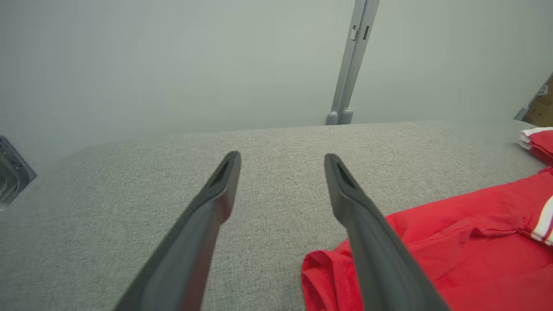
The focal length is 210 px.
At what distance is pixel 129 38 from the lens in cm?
42.9

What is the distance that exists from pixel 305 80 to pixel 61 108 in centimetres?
60.2

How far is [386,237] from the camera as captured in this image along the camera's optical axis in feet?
0.213

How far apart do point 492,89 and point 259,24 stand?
0.854 meters

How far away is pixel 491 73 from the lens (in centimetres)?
67.1

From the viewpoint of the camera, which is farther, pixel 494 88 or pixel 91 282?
pixel 494 88

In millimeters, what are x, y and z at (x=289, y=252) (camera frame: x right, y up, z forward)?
(14, -95, 197)

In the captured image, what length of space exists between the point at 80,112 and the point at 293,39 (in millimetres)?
543

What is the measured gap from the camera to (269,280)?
17.8 cm

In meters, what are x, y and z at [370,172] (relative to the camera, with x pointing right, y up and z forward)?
(0.130, -0.029, 0.285)

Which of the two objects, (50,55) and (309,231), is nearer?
(309,231)

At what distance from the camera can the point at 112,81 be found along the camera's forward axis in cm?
47.1

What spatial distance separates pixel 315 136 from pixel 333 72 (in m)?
0.313

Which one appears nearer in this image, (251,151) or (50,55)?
(251,151)

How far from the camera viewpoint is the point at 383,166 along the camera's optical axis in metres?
0.296

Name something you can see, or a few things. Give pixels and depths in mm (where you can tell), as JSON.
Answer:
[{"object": "red garment", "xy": [453, 242]}, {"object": "grey post", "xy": [352, 65], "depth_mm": 575}]

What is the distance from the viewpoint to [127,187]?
0.251 m

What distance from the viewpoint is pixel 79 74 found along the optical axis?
17.55 inches
